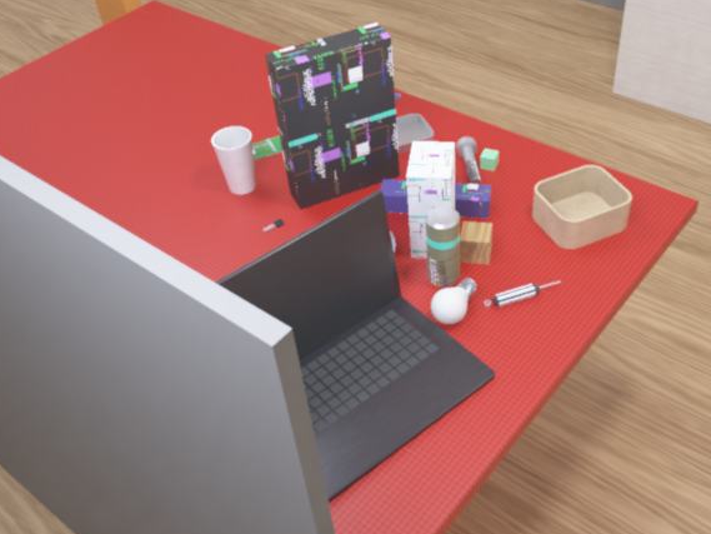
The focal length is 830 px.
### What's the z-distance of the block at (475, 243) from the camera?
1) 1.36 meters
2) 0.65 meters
1

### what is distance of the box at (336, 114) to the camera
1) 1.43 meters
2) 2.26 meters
1

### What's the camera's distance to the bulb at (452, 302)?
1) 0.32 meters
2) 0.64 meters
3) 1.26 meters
3

